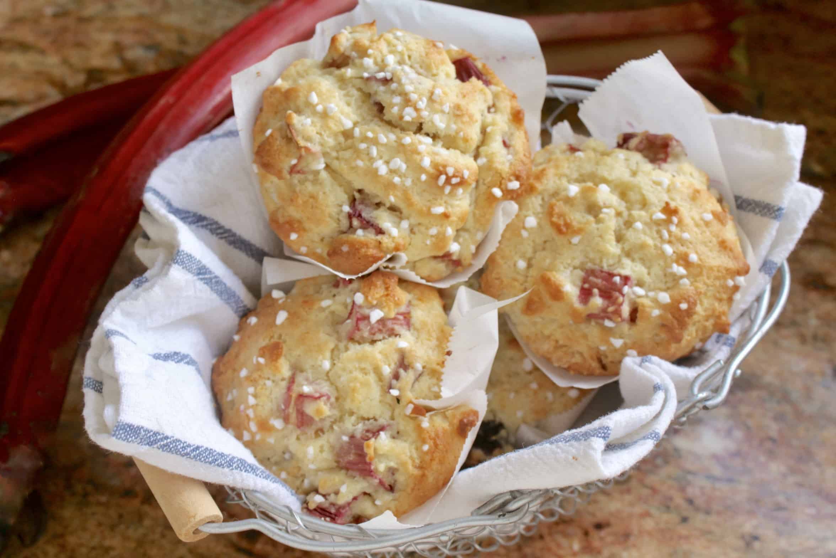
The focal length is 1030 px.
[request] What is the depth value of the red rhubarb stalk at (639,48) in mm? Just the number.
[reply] 452
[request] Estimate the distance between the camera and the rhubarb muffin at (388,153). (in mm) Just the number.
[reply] 315
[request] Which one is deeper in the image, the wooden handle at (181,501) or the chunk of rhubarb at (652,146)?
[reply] chunk of rhubarb
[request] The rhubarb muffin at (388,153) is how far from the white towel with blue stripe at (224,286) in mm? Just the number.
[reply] 70
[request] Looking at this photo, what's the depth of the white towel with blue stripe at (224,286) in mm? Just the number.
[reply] 334
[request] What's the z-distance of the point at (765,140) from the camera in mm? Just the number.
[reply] 346
